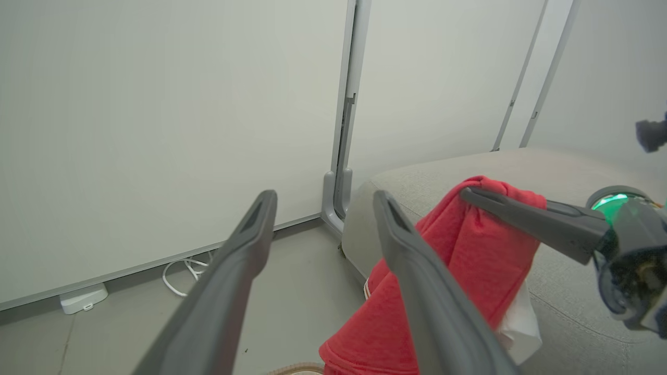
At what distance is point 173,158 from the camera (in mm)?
584

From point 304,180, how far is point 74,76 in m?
0.576

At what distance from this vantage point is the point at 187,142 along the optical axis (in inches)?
23.15

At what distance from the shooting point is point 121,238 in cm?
59.0

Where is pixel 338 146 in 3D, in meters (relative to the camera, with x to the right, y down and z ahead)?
(0.019, -0.110, 0.864)

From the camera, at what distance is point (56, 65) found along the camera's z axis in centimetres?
41.4

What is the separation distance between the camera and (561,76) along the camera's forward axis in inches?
44.63

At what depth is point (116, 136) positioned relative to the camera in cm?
50.7

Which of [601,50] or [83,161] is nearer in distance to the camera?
[83,161]

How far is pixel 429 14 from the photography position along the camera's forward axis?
817 mm

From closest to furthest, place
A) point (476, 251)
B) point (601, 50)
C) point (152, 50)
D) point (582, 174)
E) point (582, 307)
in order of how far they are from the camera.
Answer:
point (476, 251), point (582, 307), point (152, 50), point (582, 174), point (601, 50)

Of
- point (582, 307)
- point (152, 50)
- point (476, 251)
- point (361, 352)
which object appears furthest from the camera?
point (152, 50)

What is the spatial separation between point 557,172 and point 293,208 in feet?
2.539

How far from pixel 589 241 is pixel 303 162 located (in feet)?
2.330

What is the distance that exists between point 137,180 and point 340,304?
57.9cm

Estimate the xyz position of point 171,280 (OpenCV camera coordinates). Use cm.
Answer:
(-45.3, 28.5, 69.8)

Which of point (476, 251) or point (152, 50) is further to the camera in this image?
point (152, 50)

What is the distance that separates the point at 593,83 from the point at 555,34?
0.282m

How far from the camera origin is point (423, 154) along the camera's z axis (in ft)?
3.716

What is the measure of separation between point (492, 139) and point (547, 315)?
4.396 ft

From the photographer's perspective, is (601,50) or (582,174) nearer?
(582,174)

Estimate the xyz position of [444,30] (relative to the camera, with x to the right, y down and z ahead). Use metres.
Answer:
(0.391, -0.522, 0.883)

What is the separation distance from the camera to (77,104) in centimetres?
45.3
